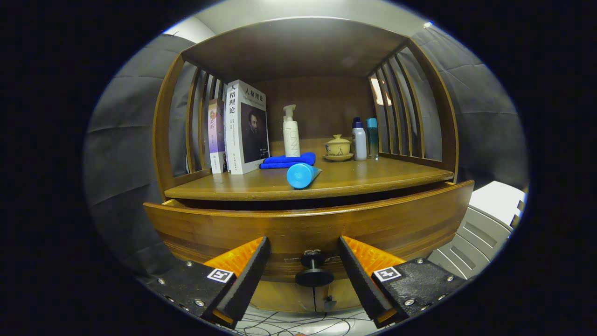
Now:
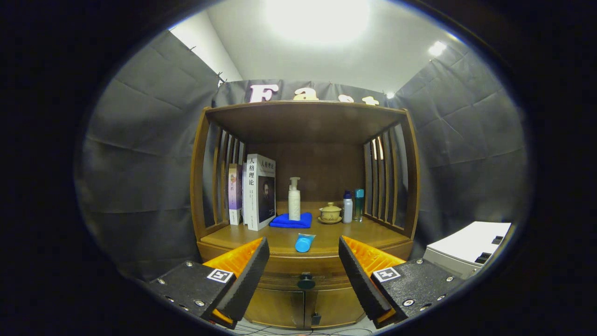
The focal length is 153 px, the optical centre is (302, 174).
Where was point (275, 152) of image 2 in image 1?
[266, 88]
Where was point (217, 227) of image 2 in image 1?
[192, 177]
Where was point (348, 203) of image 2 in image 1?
[359, 133]
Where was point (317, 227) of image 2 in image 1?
[323, 166]
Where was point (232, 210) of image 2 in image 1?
[213, 153]
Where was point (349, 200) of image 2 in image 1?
[360, 129]
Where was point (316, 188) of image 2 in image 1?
[318, 126]
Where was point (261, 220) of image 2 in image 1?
[248, 160]
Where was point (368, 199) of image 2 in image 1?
[382, 134]
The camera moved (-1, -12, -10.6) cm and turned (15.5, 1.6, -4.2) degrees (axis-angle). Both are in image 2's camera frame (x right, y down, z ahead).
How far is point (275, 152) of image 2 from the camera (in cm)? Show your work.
Same point in image 1: (266, 88)
Lens distortion: too large to triangulate
Depth ≈ 66.0 cm
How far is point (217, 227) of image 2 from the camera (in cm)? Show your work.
Same point in image 1: (192, 177)
Lens distortion: too large to triangulate
Depth ≈ 37.9 cm
